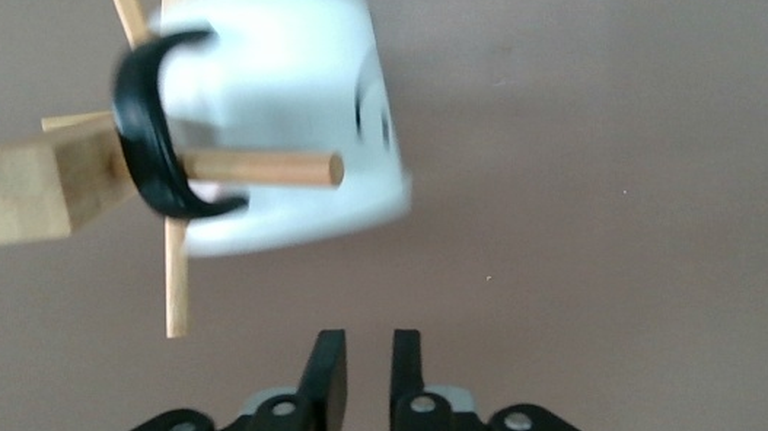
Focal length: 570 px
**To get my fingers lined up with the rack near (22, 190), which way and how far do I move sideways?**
Left by 9.3 centimeters

